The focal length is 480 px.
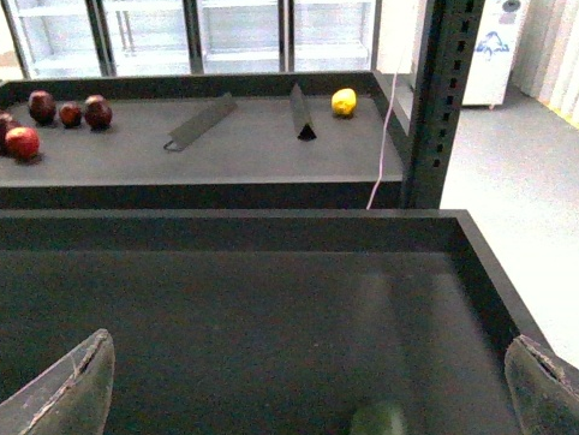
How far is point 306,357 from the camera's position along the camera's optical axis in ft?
1.996

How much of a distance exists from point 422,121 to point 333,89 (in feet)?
2.578

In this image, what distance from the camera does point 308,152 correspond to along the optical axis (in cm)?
113.9

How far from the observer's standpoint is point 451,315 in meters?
0.679

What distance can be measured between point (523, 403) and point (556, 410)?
11 mm

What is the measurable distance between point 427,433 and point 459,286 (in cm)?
28.4

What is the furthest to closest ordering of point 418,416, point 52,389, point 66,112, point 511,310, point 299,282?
point 66,112, point 299,282, point 511,310, point 418,416, point 52,389

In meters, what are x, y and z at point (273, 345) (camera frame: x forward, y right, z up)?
(0.625, -0.022, -0.170)

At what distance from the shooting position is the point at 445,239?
797 millimetres

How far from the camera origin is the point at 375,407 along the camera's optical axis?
0.496 metres

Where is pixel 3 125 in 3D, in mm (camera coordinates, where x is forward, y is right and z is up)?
(1164, -711, 228)

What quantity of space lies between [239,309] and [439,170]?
1.264 ft

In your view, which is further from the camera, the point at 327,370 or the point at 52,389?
the point at 327,370

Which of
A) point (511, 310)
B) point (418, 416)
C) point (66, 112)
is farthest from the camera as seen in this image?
point (66, 112)

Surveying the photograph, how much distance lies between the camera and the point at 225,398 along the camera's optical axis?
0.549m

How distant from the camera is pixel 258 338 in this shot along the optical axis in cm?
63.6

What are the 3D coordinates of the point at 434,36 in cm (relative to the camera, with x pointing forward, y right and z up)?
(68.0, 19.9, 24.9)

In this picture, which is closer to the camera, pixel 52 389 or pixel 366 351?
pixel 52 389

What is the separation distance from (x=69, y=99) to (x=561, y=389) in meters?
1.629

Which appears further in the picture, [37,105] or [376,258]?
[37,105]

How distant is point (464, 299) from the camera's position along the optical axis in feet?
2.321

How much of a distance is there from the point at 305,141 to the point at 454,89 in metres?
0.522

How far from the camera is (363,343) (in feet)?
2.072
